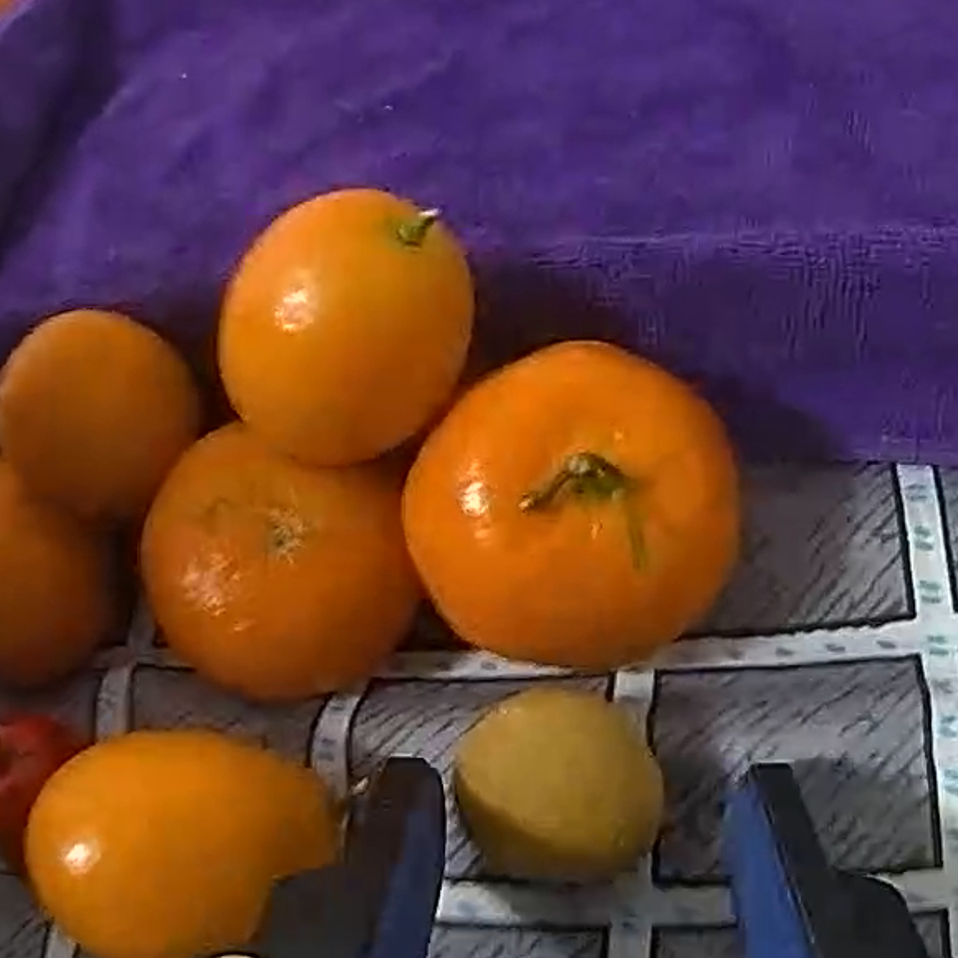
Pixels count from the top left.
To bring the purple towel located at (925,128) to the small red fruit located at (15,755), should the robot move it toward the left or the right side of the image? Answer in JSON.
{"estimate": "left"}

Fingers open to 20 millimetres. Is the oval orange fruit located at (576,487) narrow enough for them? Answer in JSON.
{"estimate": false}

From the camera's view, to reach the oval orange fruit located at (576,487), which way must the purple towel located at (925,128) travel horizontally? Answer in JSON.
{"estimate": "left"}

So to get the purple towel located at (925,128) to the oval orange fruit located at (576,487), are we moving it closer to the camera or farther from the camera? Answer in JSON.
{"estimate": "closer"}

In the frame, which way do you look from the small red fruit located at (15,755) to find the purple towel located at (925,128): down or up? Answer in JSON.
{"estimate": "up"}

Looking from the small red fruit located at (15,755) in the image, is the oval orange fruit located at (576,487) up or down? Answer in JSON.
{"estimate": "up"}

